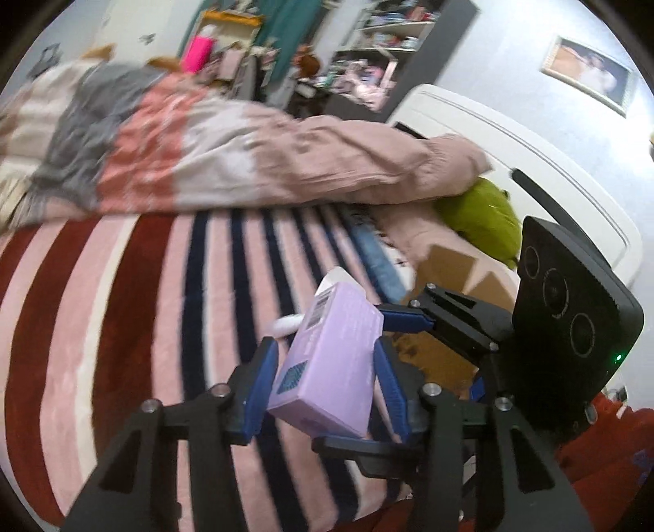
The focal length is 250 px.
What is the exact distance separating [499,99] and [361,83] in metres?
0.888

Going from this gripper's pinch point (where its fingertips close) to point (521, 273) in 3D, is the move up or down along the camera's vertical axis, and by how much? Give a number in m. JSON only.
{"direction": "up", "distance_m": 0.037}

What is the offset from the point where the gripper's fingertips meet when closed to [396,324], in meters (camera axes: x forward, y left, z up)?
(0.027, -0.046, 0.004)

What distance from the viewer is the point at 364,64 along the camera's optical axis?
1531mm

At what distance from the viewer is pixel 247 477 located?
0.178m

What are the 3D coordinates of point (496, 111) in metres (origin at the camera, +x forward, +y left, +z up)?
(0.803, -0.832, 0.808)

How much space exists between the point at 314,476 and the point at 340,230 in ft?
1.657

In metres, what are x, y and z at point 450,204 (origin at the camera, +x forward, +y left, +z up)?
(0.712, -0.399, 0.232)

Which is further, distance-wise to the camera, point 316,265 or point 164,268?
point 316,265

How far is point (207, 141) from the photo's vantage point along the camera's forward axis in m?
0.387

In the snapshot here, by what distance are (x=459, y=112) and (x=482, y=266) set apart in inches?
34.12

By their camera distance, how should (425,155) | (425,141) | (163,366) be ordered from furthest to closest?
(425,141)
(425,155)
(163,366)

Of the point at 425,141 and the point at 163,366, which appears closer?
the point at 163,366

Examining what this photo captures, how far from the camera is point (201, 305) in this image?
0.298m

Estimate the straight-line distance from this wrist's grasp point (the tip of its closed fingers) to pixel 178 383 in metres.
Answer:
0.194

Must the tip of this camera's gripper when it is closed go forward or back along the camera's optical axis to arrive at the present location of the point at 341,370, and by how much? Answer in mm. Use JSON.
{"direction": "back", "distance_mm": 25}

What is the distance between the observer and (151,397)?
0.188m

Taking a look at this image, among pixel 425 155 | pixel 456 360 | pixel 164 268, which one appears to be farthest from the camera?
pixel 425 155

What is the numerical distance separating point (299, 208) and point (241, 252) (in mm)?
238

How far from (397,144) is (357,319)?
53.5 centimetres

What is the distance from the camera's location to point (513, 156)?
68.9 cm

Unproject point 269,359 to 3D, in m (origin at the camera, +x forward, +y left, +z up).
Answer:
(0.104, 0.025, -0.036)

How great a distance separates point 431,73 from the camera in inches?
41.85

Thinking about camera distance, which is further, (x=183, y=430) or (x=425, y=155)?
(x=425, y=155)

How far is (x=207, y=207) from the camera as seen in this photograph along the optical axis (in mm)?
419

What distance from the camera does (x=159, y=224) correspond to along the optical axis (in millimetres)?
353

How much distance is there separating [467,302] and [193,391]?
0.268m
